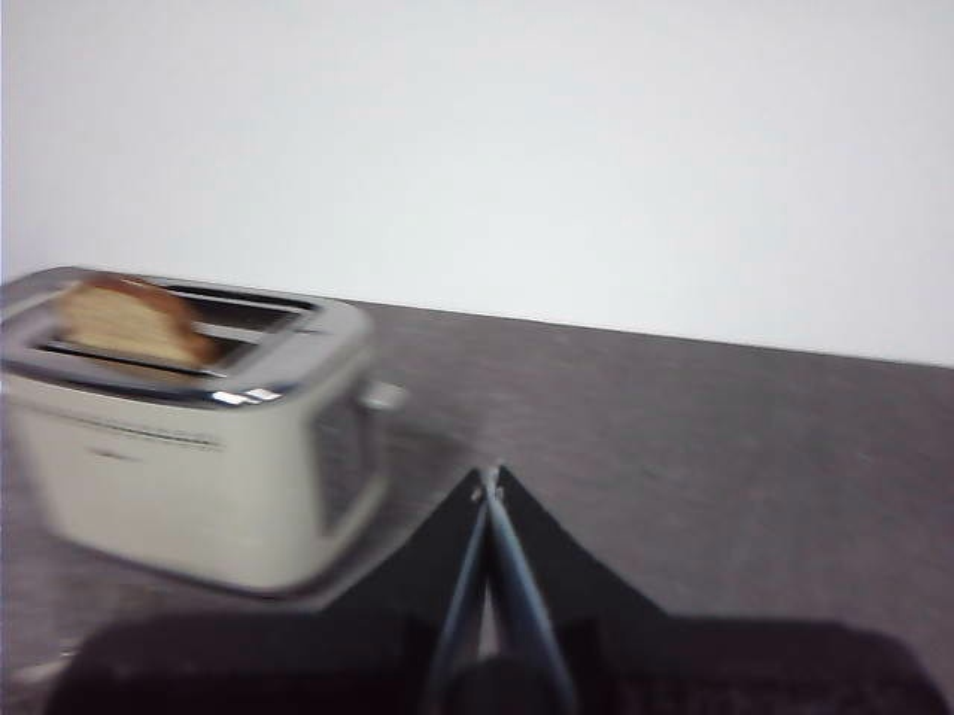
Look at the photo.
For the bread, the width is 4.9 cm.
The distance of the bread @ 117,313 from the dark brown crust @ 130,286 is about 2.1 cm.
